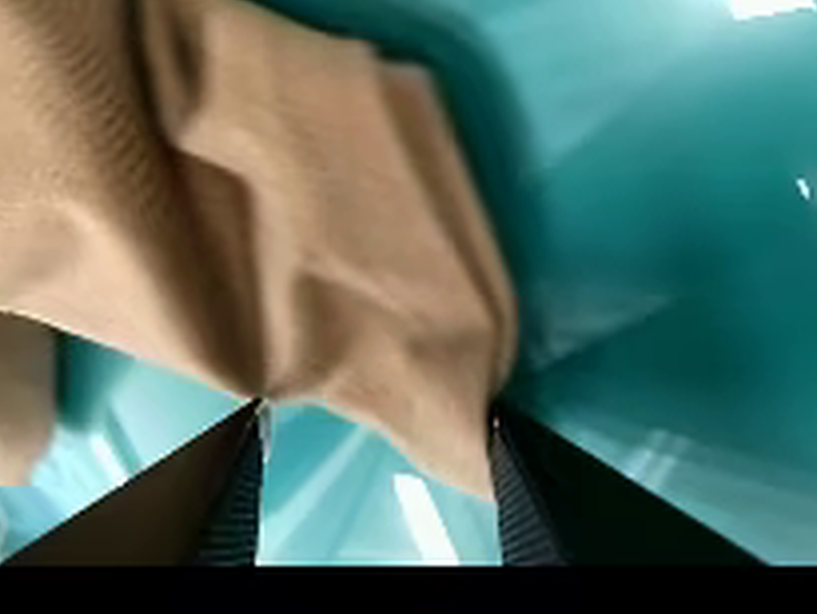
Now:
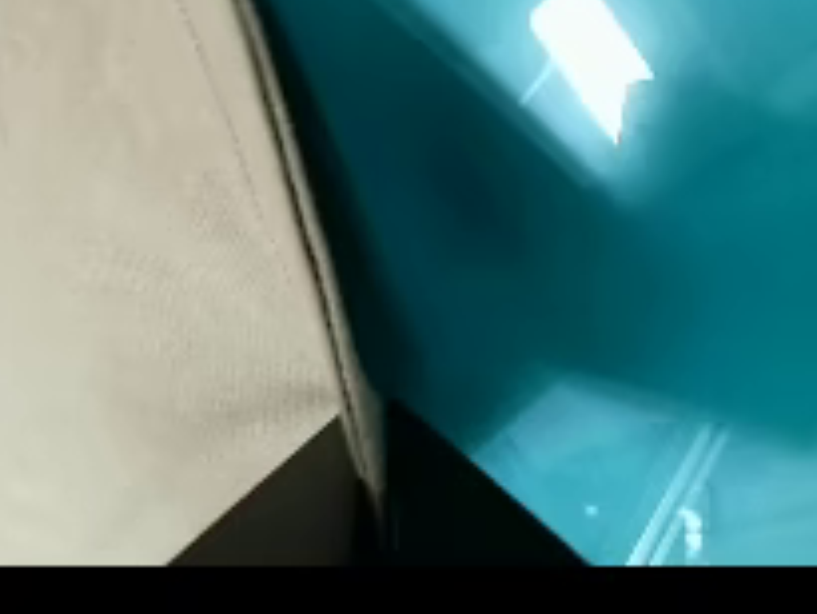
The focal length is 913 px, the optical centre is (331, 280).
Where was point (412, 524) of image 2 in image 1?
on the gripper
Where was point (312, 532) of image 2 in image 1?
on the gripper
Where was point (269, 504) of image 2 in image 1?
on the gripper
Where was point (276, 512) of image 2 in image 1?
on the gripper
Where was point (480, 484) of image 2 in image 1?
on the gripper
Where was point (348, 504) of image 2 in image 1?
on the gripper
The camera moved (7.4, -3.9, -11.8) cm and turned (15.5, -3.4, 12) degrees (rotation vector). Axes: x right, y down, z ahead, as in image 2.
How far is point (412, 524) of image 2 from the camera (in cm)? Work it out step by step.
Match in image 1: it moves with the camera, so can't triangulate
Depth by eye ≈ 11.7 cm
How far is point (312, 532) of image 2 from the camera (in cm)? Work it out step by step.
Match in image 1: it moves with the camera, so can't triangulate
Depth by eye ≈ 11.2 cm
